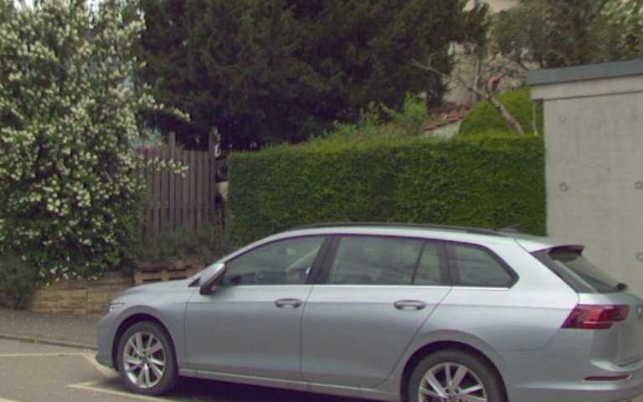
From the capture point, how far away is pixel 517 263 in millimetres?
5891

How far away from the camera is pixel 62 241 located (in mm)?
12518

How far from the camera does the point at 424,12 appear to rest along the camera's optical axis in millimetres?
15155

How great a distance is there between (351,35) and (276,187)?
559 cm

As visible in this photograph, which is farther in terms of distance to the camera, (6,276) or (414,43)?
(414,43)

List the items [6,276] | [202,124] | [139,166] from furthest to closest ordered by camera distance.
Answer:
[202,124] → [139,166] → [6,276]

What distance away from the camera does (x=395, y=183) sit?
984cm

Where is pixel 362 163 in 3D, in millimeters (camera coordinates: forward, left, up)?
(10059, -444, 433)

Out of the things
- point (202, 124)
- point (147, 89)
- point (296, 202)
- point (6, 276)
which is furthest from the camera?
point (202, 124)

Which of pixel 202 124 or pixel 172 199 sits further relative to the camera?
pixel 202 124

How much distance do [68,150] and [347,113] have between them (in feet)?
20.9

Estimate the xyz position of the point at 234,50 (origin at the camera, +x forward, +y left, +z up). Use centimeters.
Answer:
(1492, 159, 263)

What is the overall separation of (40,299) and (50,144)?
2.44 meters

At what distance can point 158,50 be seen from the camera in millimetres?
17377

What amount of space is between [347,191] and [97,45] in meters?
5.43

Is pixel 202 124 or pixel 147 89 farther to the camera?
pixel 202 124

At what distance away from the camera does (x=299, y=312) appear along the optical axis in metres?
6.28

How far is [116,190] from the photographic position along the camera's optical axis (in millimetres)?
12979

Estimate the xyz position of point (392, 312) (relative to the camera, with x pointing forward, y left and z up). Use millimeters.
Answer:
(5969, -476, -751)

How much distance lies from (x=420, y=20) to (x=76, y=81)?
6217 millimetres

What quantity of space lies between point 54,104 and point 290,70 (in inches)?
166

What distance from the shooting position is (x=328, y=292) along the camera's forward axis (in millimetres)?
6250

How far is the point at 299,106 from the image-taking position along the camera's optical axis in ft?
52.2
